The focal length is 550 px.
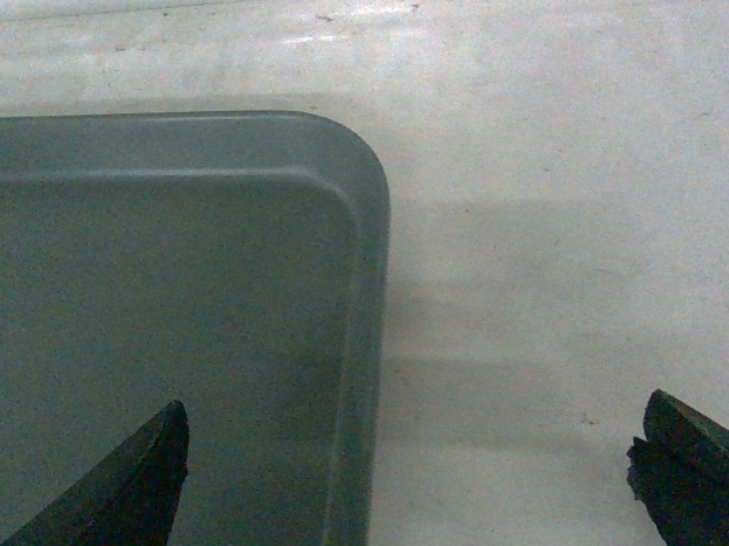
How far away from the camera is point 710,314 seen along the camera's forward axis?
0.122 meters

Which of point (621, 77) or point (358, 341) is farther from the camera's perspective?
point (621, 77)

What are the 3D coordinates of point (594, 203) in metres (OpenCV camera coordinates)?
(0.060, -0.018, 0.144)

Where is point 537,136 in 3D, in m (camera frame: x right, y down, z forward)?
(0.050, -0.040, 0.160)

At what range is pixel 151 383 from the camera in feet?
0.412

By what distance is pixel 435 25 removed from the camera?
0.195 metres

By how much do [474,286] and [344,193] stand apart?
0.146ft

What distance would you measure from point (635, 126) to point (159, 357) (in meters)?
0.144

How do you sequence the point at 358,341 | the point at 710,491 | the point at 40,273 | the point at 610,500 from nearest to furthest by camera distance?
the point at 710,491, the point at 610,500, the point at 358,341, the point at 40,273

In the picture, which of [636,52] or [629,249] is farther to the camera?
[636,52]

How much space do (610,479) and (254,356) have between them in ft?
0.261

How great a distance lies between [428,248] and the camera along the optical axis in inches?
5.54

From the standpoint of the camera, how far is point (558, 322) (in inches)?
4.92

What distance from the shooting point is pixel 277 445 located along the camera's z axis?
12.1cm

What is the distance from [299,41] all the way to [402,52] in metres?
0.039

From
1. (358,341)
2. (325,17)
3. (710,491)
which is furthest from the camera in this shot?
(325,17)

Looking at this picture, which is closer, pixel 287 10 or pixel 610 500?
pixel 610 500

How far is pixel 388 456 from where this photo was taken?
0.365 feet

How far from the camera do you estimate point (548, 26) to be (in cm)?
18.8

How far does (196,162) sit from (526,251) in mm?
97

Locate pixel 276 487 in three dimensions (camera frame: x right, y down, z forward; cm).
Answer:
(-2.0, 4.9, 12.2)

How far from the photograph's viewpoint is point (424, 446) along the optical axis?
11.1 cm
